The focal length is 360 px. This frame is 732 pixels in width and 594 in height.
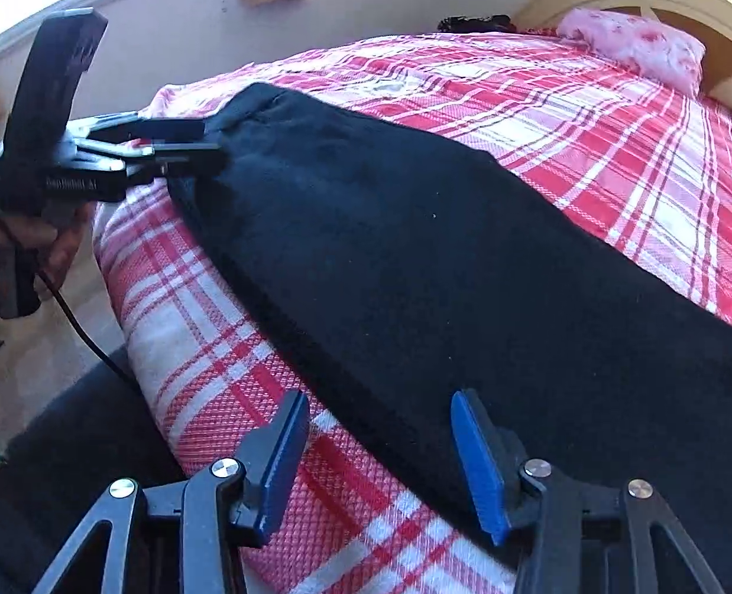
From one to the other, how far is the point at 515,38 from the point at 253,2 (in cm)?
90.7

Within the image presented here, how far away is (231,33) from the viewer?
1010mm

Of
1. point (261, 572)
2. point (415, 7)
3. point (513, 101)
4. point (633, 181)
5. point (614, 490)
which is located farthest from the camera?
point (415, 7)

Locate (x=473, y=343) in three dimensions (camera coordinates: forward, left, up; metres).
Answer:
(0.132, -0.041, -0.017)

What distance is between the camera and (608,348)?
123 mm

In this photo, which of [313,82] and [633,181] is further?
[313,82]

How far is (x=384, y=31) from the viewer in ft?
4.62

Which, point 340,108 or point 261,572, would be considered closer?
point 261,572

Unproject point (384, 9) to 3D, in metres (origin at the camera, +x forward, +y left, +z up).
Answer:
(1.317, -0.073, 1.364)

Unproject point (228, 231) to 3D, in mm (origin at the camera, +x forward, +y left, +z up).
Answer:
(184, 74, 35)

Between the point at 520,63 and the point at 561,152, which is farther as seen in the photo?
the point at 520,63

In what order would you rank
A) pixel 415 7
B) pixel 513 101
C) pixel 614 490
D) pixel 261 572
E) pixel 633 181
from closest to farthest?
pixel 614 490
pixel 261 572
pixel 633 181
pixel 513 101
pixel 415 7

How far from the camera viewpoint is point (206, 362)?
5.66 inches

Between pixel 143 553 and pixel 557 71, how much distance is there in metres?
0.75

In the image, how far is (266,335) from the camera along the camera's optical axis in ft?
0.48

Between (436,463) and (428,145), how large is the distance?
0.586 ft

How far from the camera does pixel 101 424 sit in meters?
0.20

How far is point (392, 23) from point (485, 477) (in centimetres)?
192.7

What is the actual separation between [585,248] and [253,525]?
17.7 cm

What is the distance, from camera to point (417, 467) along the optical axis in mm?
109

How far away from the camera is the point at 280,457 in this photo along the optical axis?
0.268 feet

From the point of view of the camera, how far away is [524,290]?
0.14 m
